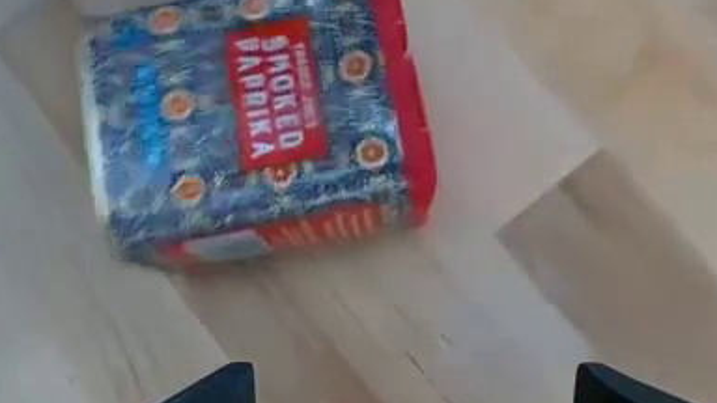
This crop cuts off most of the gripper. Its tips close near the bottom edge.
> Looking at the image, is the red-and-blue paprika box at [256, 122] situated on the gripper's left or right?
The side of the gripper that the red-and-blue paprika box at [256, 122] is on is the left.
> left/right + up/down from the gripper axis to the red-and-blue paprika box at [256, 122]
Aligning the claw with the red-and-blue paprika box at [256, 122] in gripper coordinates takes 0.035 m to the left and 0.041 m up.
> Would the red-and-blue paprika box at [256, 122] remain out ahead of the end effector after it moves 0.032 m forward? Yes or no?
Yes
